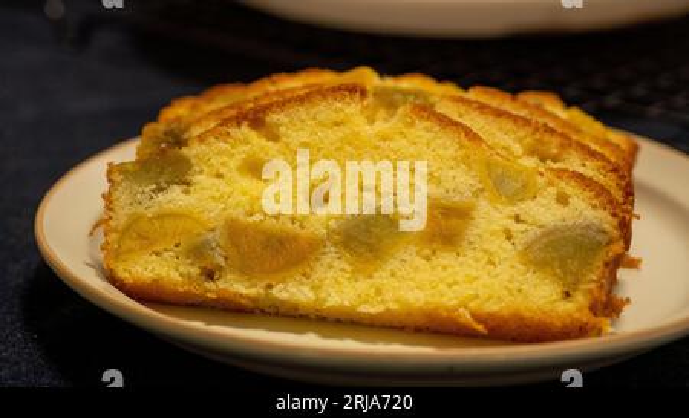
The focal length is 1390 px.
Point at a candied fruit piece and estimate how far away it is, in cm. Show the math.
Pixel: (265, 247)
Endpoints: (221, 244), (316, 250)
Size in the image = sqrt((316 - 221)**2 + (250 - 244)**2) = 95 px
True size ~ 1.9 cm
Depth = focal length * true size / size in the image = 1390 * 1.9 / 95 = 27.8 cm
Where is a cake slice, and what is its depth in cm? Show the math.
Pixel: (365, 261)
Endpoints: (107, 201), (622, 247)
Size in the image = sqrt((622 - 107)**2 + (247 - 201)**2) = 517 px
True size ~ 10.3 cm
Depth = focal length * true size / size in the image = 1390 * 10.3 / 517 = 27.7 cm
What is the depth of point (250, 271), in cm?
27.7
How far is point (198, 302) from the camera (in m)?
0.279
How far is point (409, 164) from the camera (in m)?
0.281
